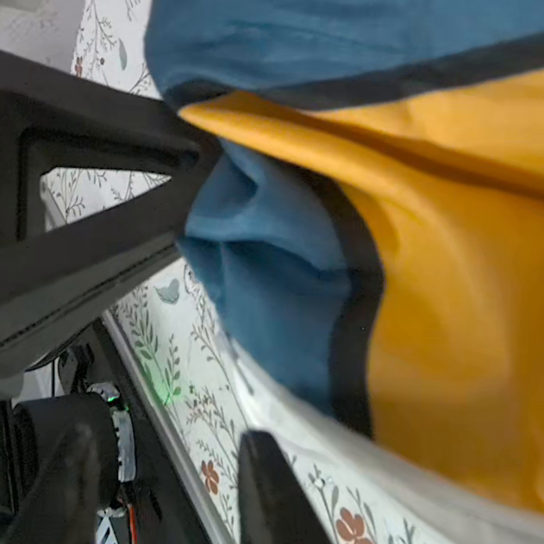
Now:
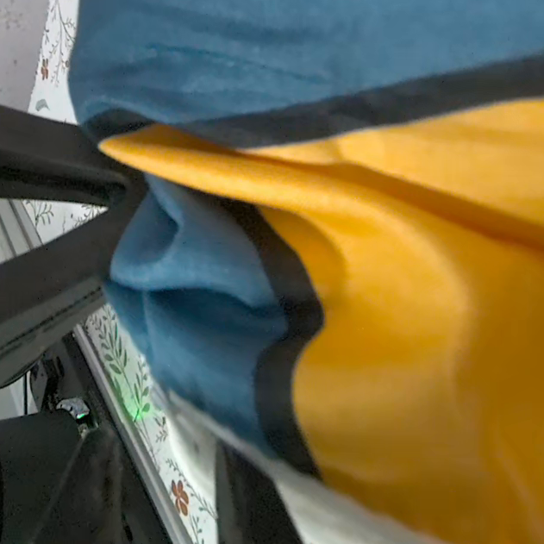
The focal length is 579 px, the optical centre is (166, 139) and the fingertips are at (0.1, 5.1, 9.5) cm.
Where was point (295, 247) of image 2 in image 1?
[359, 207]
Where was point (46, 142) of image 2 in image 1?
[124, 112]
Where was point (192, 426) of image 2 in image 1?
[259, 384]
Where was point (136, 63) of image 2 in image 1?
[215, 39]
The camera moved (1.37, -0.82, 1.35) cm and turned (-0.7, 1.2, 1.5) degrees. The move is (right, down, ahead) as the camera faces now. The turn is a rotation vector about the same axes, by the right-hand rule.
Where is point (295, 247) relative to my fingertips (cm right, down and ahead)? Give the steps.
In image 1: (359, 207)
Lens distortion: small
Corrected for the turn = (359, 207) rotated by (0.7, -1.2, -1.5) degrees = (347, 195)
Parallax in x = 347 - 295 = 52 px
Pixels from centre = 347 - 166 = 181 px
Depth = (focal length · move right - pixels from centre · move ahead) / parallax = (579 · 1.37 - 181 · 1.35) / 52 = (793.23 - 244.35) / 52 = 548.88 / 52 = 10.6 cm
Right of the camera ≈ 2.4 cm
Down from the camera ≈ 1.8 cm
From the fingertips = (right, down, depth) - fingertips = (2.4, 1.8, 10.6) - (0.1, 5.1, 9.5) = (2.3, -3.3, 1.1) cm
Between the fingers? no
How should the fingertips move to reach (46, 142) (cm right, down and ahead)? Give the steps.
In image 1: (124, 112)
Lens distortion: small
Corrected for the turn = (124, 112) rotated by (0.7, -1.2, -1.5) degrees = (111, 106)
Parallax in x = 111 - 46 = 65 px
Pixels from centre = 111 - 166 = -55 px
Depth = (focal length · move right - pixels from centre · move ahead) / parallax = (579 · 1.37 - (-55) · 1.35) / 65 = (793.23 - (-74.25)) / 65 = 867.48 / 65 = 13.3 cm
Right of the camera = (x - centre x) · depth / focal length = (46 - 166) · 13.3 / 579 = -2.8 cm
Down from the camera = (y - centre y) · depth / focal length = (142 - 139) · 13.3 / 579 = 0.1 cm
From the fingertips = (right, down, depth) - fingertips = (-2.8, 0.1, 13.3) - (0.1, 5.1, 9.5) = (-2.9, -5.0, 3.8) cm
Between the fingers? no
